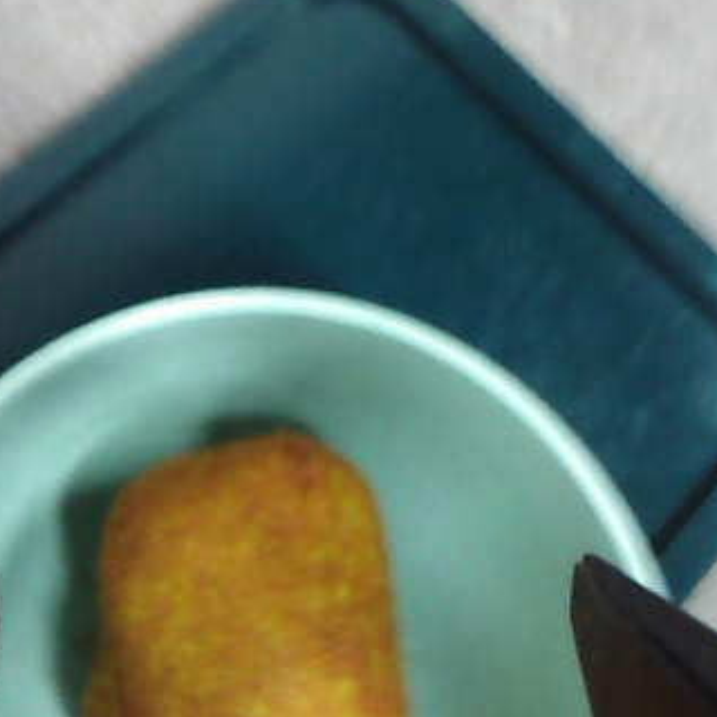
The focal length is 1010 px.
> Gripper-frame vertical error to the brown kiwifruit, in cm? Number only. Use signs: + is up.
-2.9
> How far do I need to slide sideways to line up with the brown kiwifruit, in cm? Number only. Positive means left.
+0.7
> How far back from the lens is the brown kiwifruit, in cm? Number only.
15.7
